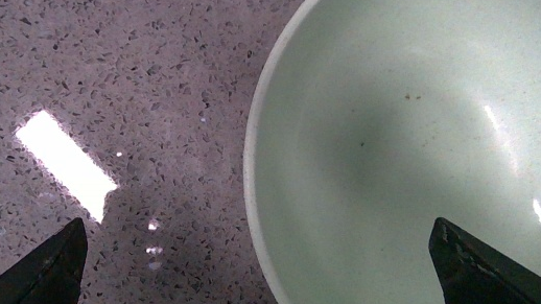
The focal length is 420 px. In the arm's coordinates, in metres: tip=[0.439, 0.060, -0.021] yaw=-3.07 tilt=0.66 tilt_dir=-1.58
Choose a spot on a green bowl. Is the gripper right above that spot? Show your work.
Green bowl: pixel (400, 110)
Going straight down, the gripper lands at: (249, 228)
Gap right in the image ≈ 0.065 m
Gap up in the image ≈ 0.039 m
Image right, in the arm's axes = (cos(yaw), sin(yaw)) = (cos(-3.07), sin(-3.07)) = (-0.997, -0.072)
Image up, in the arm's axes = (-sin(yaw), cos(yaw)) = (0.072, -0.997)
Move = gap right × image right + gap up × image up = 0.065 × (-0.997, -0.072) + 0.039 × (0.072, -0.997) = (-0.062, -0.044) m
Target = tip + move = (0.439, 0.060) + (-0.062, -0.044) = (0.377, 0.016) m
Distance to move = √((-0.062)² + (-0.044)²) = 0.076 m
Lined up (within 0.02 m)? 0.076 ≥ 0.02, so no
